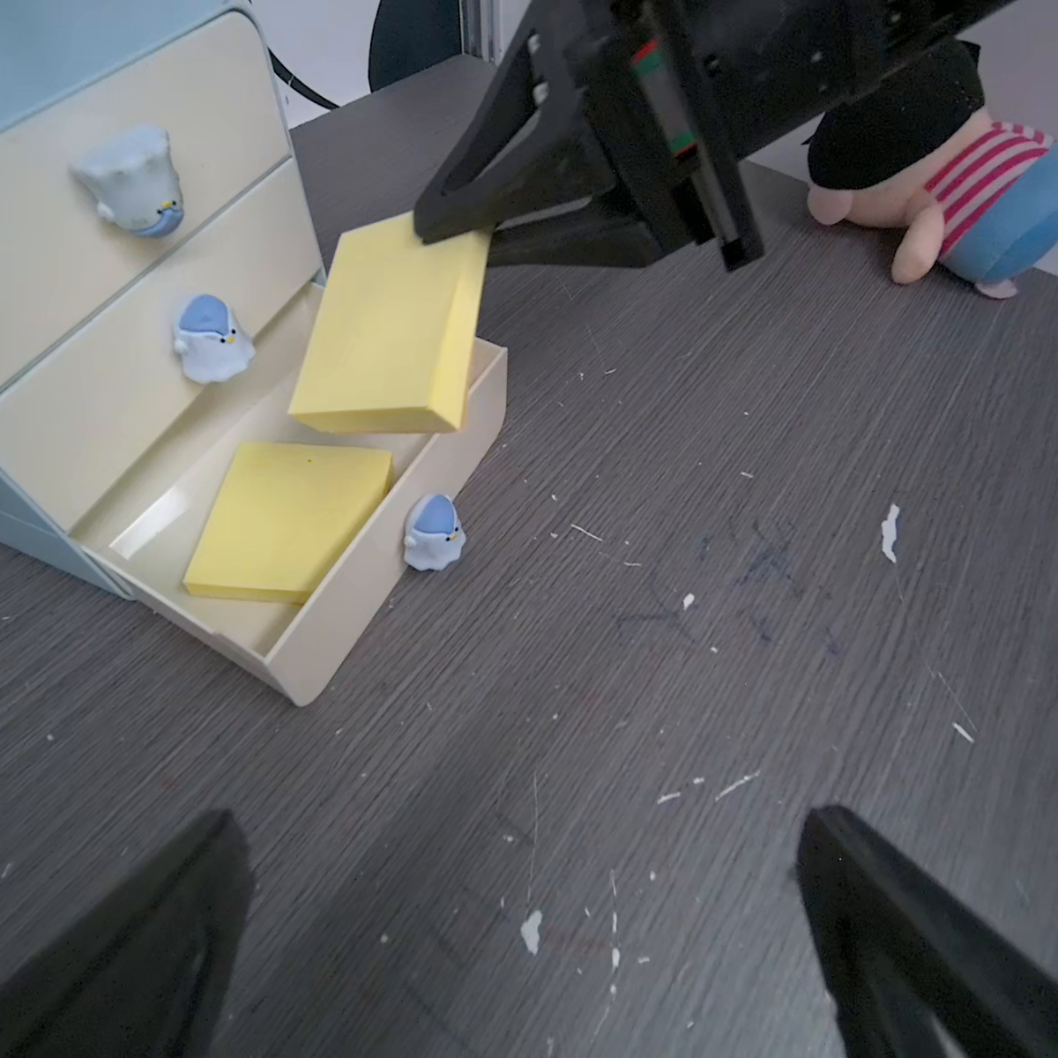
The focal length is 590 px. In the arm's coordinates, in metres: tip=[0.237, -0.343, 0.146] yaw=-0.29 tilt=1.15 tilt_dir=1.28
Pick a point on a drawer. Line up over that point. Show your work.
Drawer: pixel (35, 274)
Going straight down, the gripper lands at: (505, 934)
Offset right in the picture ≈ -0.146 m
Offset up in the picture ≈ 0.146 m
Picture right, in the arm's axes = (cos(yaw), sin(yaw)) = (cos(-0.29), sin(-0.29)) = (0.958, -0.286)
Picture up, in the arm's axes = (-sin(yaw), cos(yaw)) = (0.286, 0.958)
Move = offset right * picture right + offset up * picture up = -0.146 * (0.958, -0.286) + 0.146 * (0.286, 0.958) = (-0.098, 0.182) m
Target = tip + move = (0.237, -0.343) + (-0.098, 0.182) = (0.139, -0.161) m
Distance to move = sqrt((-0.098)^2 + 0.182^2) = 0.207 m
Lined up before moving (within 0.02 m)? 0.207 >= 0.02, so no
